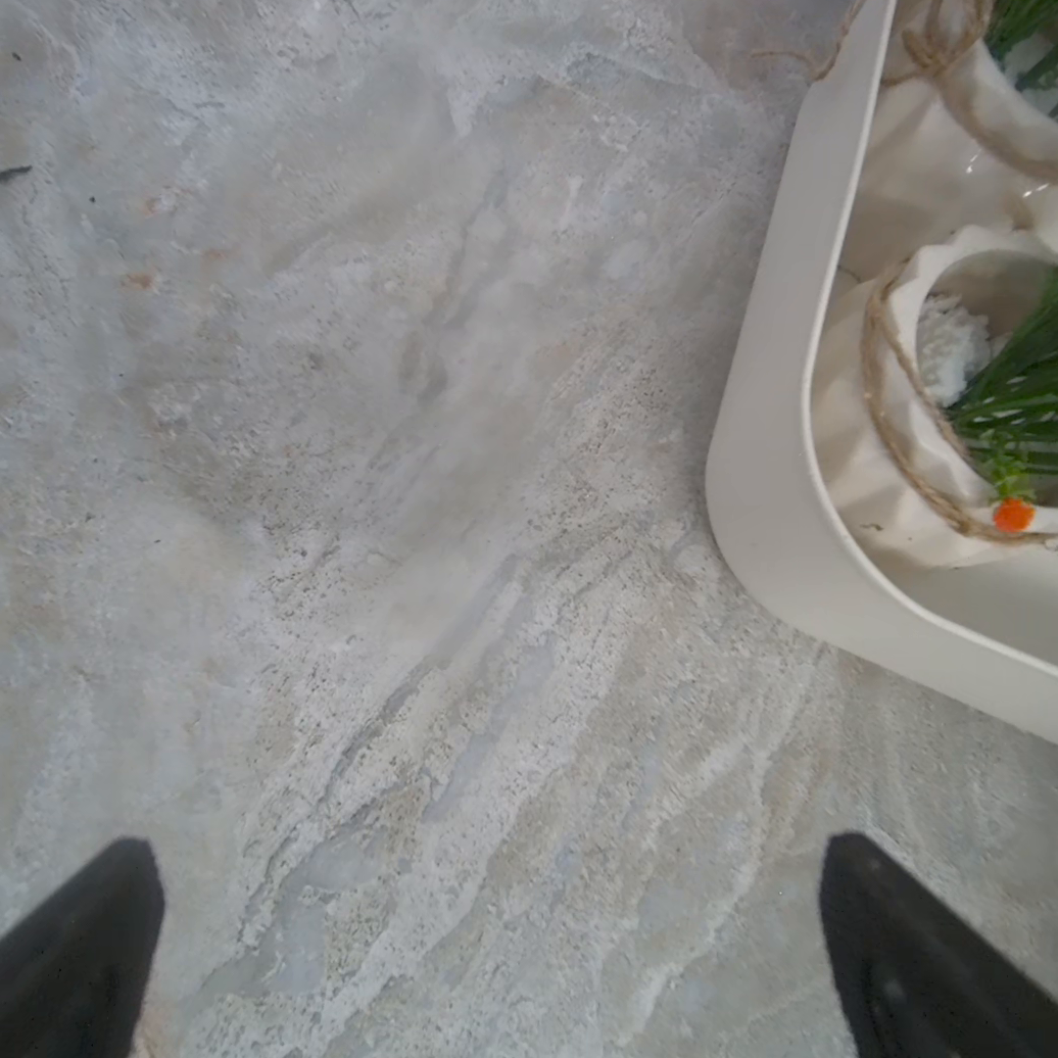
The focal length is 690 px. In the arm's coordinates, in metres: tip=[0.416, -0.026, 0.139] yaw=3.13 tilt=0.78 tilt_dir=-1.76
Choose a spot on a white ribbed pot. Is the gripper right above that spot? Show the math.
White ribbed pot: at (991, 267)
Spot straight below the gripper: (423, 771)
Gap right in the image ≈ 0.153 m
Gap up in the image ≈ 0.130 m
Image right, in the arm's axes = (cos(yaw), sin(yaw)) = (cos(3.13), sin(3.13)) = (-1.000, 0.012)
Image up, in the arm's axes = (-sin(yaw), cos(yaw)) = (-0.012, -1.000)
Move = gap right * image right + gap up * image up = 0.153 * (-1.000, 0.012) + 0.130 * (-0.012, -1.000) = (-0.155, -0.128) m
Target = tip + move = (0.416, -0.026) + (-0.155, -0.128) = (0.261, -0.154) m
Distance to move = sqrt((-0.155)^2 + (-0.128)^2) = 0.201 m
Lined up (within 0.02 m)? 0.201 >= 0.02, so no
